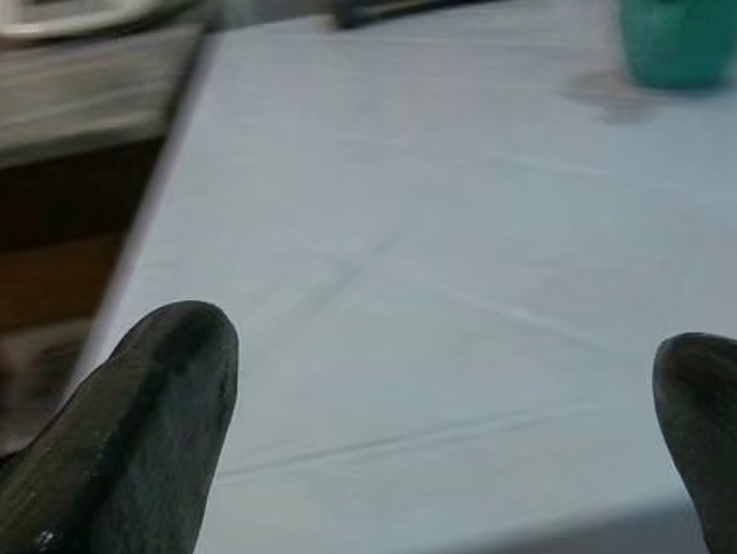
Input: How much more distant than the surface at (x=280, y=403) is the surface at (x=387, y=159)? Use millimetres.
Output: 152 millimeters
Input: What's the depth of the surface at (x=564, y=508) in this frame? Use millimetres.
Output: 142 millimeters
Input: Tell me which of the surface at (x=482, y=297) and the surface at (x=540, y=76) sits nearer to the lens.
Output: the surface at (x=482, y=297)
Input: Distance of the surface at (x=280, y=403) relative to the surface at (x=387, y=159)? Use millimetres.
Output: 184 millimeters
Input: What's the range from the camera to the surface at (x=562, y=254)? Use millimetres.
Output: 234 millimeters
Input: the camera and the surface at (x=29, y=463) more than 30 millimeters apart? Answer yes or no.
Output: yes
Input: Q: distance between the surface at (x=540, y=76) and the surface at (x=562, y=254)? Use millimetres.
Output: 228 millimeters
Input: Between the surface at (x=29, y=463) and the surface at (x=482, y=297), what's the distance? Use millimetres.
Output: 170 millimeters
